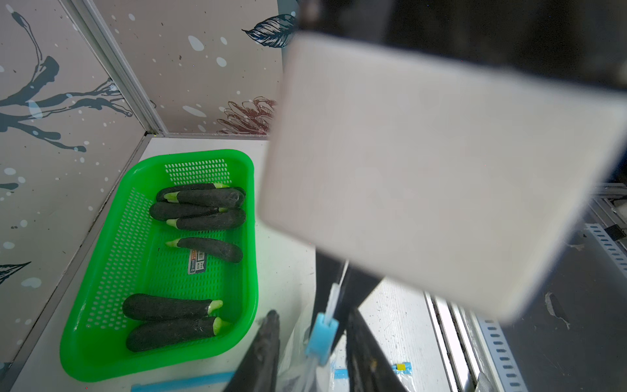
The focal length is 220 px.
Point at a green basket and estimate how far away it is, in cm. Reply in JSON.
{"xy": [134, 264], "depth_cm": 42.1}
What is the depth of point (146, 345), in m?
0.35
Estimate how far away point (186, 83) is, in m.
0.60
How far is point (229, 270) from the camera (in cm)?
45.0
